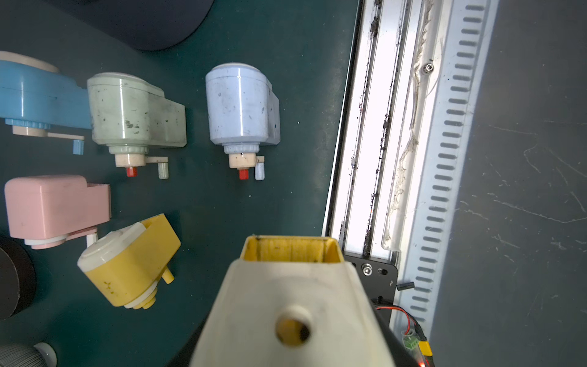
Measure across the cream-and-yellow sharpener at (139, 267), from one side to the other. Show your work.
Real size: about 7.6 cm
Opposite edges: (114, 231), (156, 291)
Apparent size = sqrt((156 - 114)^2 + (291 - 231)^2) = 73 px
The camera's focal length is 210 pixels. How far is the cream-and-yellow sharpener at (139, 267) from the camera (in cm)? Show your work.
Distance from the camera = focal length * real size / apparent size = 210 * 7.6 / 73 = 21.9 cm
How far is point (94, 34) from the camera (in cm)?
28.3
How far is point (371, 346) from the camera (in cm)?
5.5
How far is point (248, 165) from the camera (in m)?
0.19
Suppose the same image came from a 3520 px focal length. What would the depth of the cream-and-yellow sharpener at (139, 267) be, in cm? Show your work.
Distance from the camera = focal length * real size / apparent size = 3520 * 7.6 / 73 = 366.5 cm
